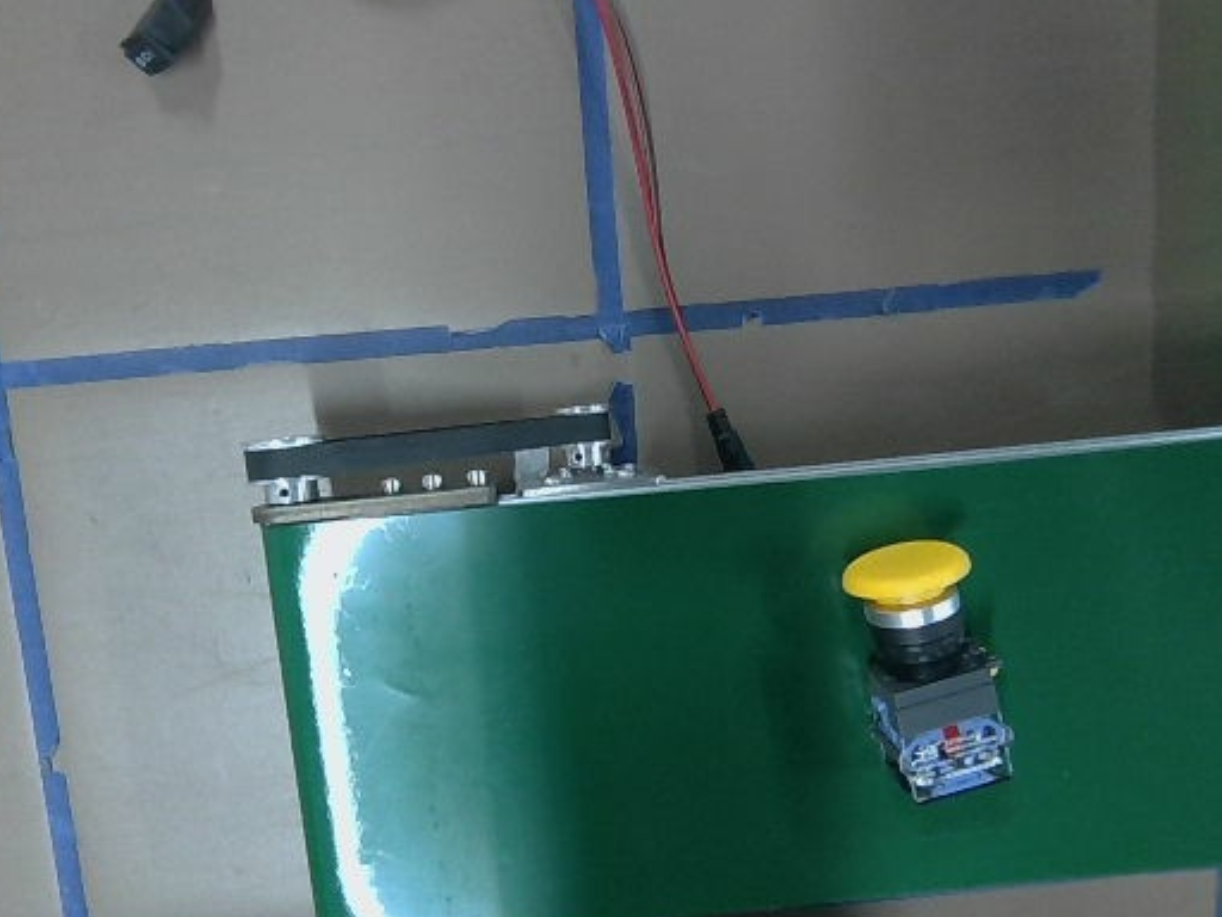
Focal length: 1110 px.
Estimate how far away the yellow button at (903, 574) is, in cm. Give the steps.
Real size ≈ 3.9 cm
Edges: (843, 583), (970, 565)
Apparent size = √((970 − 843)² + (583 − 565)²) = 128 px
Distance from the camera = focal length × real size ÷ apparent size = 1110 × 3.9 ÷ 128 = 33.8 cm
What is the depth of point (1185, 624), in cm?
36.7
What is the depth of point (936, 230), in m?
0.414
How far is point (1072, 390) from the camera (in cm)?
42.4
